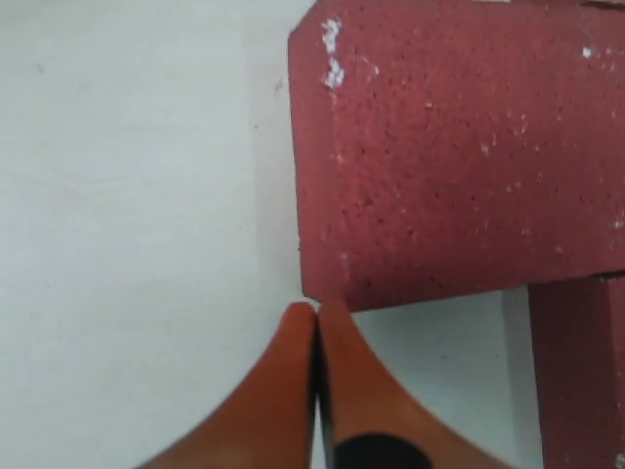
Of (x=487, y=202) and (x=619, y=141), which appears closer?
(x=487, y=202)

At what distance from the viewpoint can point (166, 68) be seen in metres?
0.20

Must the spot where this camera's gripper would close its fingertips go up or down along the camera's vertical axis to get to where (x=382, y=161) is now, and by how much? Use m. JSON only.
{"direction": "up", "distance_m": 0.051}

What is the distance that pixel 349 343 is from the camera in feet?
0.30

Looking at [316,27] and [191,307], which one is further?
[191,307]

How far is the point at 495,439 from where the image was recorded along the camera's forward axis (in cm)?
24.7

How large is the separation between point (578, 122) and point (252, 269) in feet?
0.51

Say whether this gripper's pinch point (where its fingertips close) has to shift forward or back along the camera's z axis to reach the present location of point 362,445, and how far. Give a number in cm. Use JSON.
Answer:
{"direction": "back", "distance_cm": 5.8}

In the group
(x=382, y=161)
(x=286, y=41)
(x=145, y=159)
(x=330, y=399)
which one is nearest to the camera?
(x=330, y=399)

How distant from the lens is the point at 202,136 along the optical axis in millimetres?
207

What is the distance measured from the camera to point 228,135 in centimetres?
21.0

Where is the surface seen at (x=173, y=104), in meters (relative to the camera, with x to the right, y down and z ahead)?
(-0.058, -0.046, 0.204)

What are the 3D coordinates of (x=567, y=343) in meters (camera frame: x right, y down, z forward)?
(0.124, 0.063, 0.235)

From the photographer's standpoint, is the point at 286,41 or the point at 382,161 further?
the point at 286,41

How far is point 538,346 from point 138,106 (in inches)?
8.94

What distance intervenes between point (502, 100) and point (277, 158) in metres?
0.10

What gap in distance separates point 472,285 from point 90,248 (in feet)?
0.49

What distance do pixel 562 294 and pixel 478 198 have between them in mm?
86

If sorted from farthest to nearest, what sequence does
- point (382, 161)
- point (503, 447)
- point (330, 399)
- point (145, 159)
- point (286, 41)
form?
point (503, 447), point (286, 41), point (145, 159), point (382, 161), point (330, 399)

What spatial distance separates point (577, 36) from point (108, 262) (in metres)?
0.22

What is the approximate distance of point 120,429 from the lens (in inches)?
7.57

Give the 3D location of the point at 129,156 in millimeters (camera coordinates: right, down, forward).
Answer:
(-74, -23, 197)

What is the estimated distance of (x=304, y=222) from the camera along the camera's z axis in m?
0.21

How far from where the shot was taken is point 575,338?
0.23 m

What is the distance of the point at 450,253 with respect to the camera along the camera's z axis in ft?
0.61

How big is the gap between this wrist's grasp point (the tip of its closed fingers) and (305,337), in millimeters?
25

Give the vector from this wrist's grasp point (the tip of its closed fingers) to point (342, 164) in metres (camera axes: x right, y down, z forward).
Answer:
(0.010, -0.049, 0.053)
